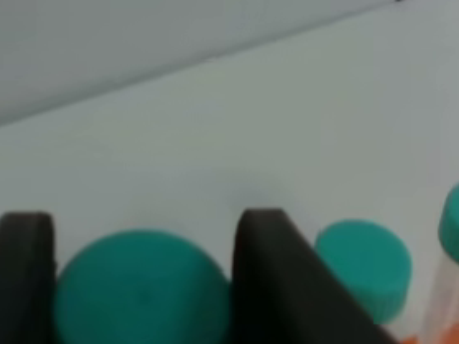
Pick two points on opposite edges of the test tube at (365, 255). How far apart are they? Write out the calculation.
Real span ≈ 2.1 cm
Edge pixels: (337, 222), (404, 301)
Span in the image = √((404 − 337)² + (301 − 222)²) = 104 px
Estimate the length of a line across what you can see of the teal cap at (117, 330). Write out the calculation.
Real span ≈ 1.8 cm
Edge pixels: (55, 330), (227, 330)
Span in the image = 227 − 55 = 172 px
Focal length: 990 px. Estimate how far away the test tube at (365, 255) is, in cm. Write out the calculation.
Depth = focal length × real span / span in the image = 990 × 2.1 / 104 = 20.0 cm
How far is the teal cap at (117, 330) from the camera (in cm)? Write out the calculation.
Depth = focal length × real span / span in the image = 990 × 1.8 / 172 = 10.4 cm
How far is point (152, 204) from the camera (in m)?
0.397
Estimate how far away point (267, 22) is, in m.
0.480
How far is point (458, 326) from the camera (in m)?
0.241
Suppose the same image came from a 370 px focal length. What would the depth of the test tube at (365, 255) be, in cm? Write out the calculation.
Depth = focal length × real span / span in the image = 370 × 2.1 / 104 = 7.5 cm
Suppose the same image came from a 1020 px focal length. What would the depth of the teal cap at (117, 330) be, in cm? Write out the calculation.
Depth = focal length × real span / span in the image = 1020 × 1.8 / 172 = 10.7 cm
